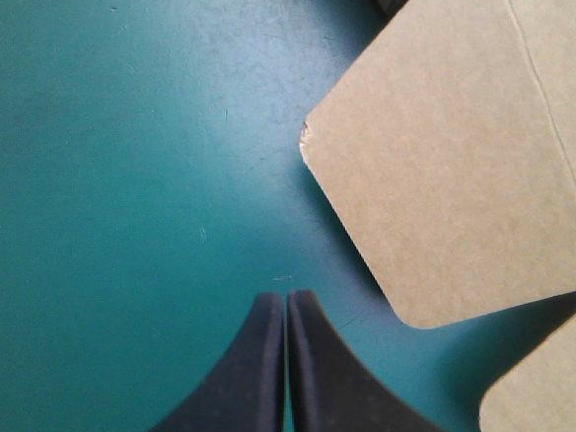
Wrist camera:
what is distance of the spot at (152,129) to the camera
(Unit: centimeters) I'd say 27.5 centimeters.
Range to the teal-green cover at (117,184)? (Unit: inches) 10.8 inches.
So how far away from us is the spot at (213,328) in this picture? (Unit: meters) Depth: 0.277 meters.
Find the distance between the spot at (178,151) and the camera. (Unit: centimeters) Somewhere near 27.5 centimeters.
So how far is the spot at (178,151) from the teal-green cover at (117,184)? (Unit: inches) About 1.5 inches apart.
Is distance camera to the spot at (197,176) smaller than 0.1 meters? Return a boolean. False
